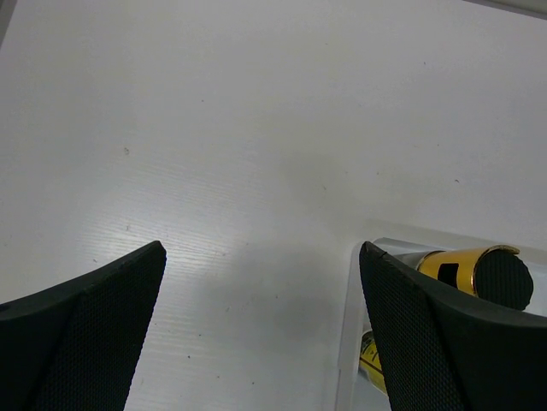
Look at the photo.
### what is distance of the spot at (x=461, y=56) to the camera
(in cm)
41.7 centimeters.

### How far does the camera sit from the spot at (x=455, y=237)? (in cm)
37.4 centimeters.

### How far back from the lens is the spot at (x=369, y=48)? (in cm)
40.4 centimeters.

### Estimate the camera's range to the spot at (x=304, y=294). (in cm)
34.5 centimeters.

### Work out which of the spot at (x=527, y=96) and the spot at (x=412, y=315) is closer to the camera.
The spot at (x=412, y=315).

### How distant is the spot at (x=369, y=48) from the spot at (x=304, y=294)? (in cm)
30.0 centimeters.

